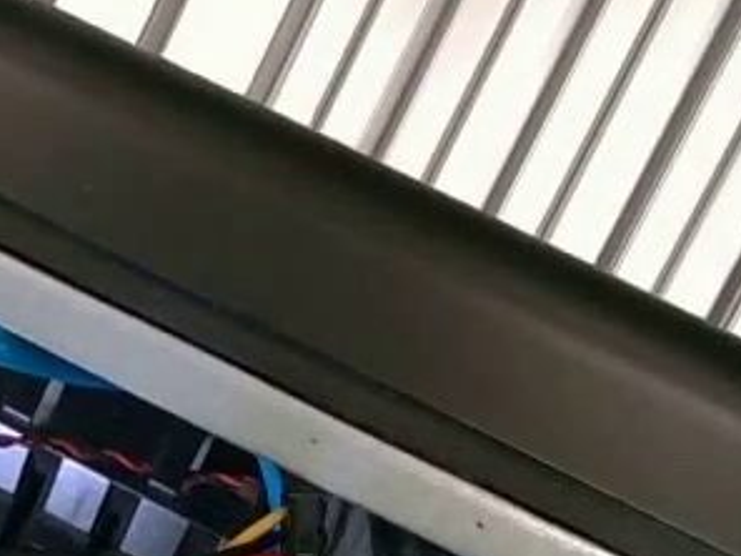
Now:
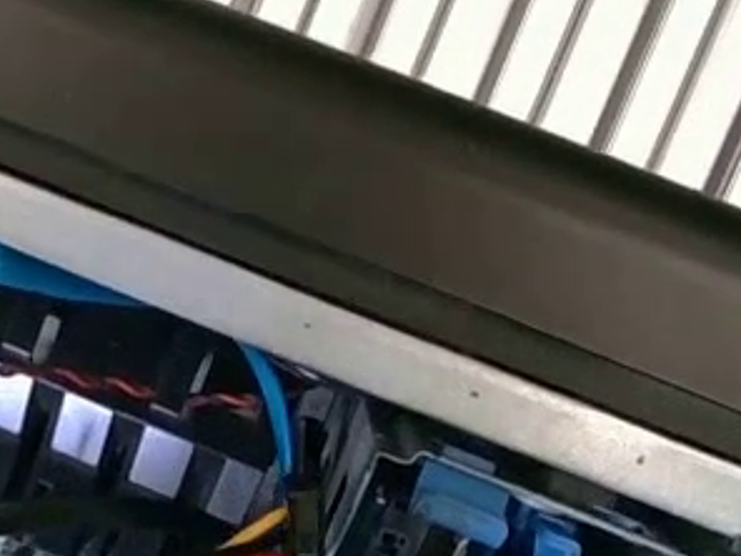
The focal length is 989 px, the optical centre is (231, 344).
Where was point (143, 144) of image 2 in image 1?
[160, 242]
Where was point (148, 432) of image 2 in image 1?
[144, 505]
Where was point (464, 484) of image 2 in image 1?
out of view
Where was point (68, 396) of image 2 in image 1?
[66, 462]
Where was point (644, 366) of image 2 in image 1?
[657, 512]
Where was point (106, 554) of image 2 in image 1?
out of view
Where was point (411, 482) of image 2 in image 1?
out of view
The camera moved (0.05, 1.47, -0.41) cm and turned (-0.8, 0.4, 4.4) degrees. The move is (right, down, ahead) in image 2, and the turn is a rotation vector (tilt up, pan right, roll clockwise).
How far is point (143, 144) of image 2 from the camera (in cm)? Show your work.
Same point in image 1: (160, 242)
Lens distortion: small
Corrected for the turn = (160, 242) rotated by (0.8, -0.4, -4.4) degrees = (145, 234)
Shift in y = 234 - 144 = 90 px
Pixels from centre = 234 - 344 = -110 px
Depth = (focal length * move down - pixels from centre * move ahead) / shift = (989 * 1.47 - (-110) * (-0.41)) / 90 = (1453.83 - 45.1) / 90 = 1408.73 / 90 = 15.7 cm
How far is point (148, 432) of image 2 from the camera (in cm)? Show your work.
Same point in image 1: (144, 505)
Lens distortion: small
Corrected for the turn = (144, 505) rotated by (0.8, -0.4, -4.4) degrees = (149, 497)
Shift in y = 497 - 432 = 65 px
Pixels from centre = 497 - 344 = 153 px
Depth = (focal length * move down - pixels from centre * move ahead) / shift = (989 * 1.47 - 153 * (-0.41)) / 65 = (1453.83 - (-62.73)) / 65 = 1516.56 / 65 = 23.3 cm
